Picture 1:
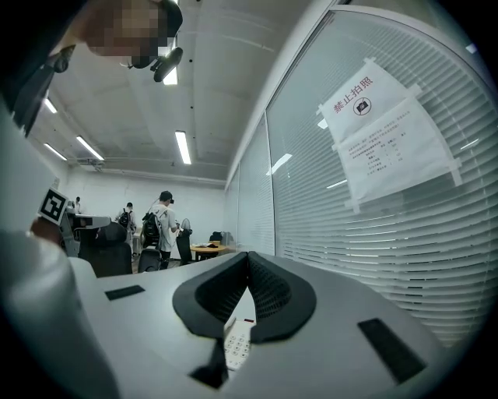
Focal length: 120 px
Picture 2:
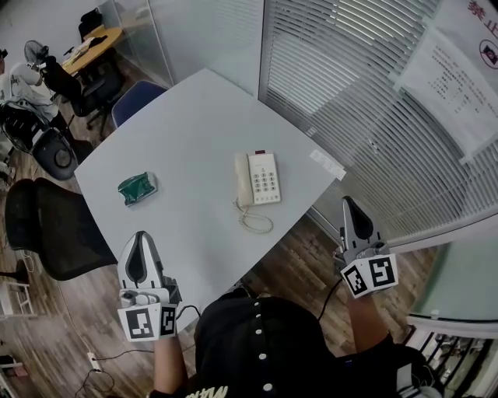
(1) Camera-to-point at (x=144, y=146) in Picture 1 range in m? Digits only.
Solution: 3.14
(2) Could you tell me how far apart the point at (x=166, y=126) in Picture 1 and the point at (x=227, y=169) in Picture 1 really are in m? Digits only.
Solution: 2.30
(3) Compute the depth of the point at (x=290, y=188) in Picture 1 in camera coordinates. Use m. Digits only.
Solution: 0.66
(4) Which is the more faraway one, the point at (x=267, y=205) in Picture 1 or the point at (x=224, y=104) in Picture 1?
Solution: point at (x=224, y=104) in Picture 1
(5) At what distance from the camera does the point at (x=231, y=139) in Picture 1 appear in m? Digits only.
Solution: 3.13
